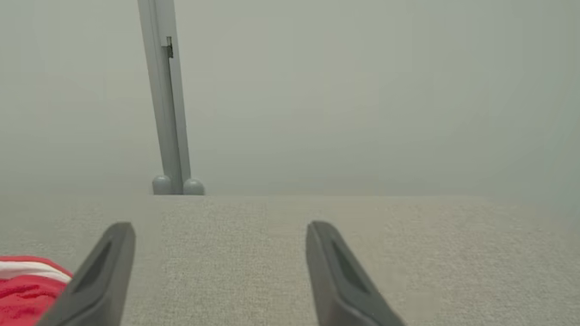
Which would the camera see as farther away: the surface at (441, 193) or the surface at (298, 206)? Answer: the surface at (441, 193)
Which would the camera see as farther away: the surface at (296, 293) or the surface at (116, 81)? Answer: the surface at (116, 81)
Which would the camera see as farther away: the surface at (200, 312) or the surface at (33, 168)? Answer: the surface at (33, 168)
How far is the surface at (33, 168) away from the surface at (116, 81)? Answer: 27.2 cm
